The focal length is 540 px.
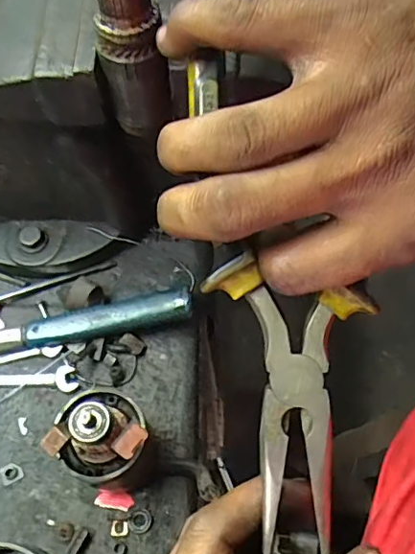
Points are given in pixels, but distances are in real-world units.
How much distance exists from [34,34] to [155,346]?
0.314 m

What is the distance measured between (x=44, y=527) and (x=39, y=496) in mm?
30

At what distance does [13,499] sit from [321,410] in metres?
0.428

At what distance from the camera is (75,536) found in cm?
49.6

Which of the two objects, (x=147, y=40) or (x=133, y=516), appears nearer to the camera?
(x=147, y=40)

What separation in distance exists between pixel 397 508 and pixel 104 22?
18.03 inches

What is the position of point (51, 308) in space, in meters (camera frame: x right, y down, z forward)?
(-0.176, 0.036, 0.613)

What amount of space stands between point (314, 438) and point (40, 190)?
456 mm

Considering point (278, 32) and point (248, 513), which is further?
point (248, 513)

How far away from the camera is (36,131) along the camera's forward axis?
0.472 metres

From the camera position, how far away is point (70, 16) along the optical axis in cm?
40.6

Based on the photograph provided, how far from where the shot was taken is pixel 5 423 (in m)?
0.552

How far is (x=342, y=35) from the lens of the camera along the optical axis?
160mm

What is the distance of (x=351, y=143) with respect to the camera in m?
0.164

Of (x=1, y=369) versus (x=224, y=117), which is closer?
(x=224, y=117)

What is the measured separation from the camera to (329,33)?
16.3cm

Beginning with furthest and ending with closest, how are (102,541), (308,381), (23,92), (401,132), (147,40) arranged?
(102,541), (23,92), (147,40), (308,381), (401,132)

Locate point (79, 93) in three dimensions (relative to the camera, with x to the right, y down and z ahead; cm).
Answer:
(-9.5, -13.5, 40.7)

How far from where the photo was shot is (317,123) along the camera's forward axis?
0.161m

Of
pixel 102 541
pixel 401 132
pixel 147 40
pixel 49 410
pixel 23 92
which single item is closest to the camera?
pixel 401 132

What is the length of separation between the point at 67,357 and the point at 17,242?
142 mm

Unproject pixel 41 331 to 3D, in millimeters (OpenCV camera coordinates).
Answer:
(-172, 57, 562)

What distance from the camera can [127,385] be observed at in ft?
1.846
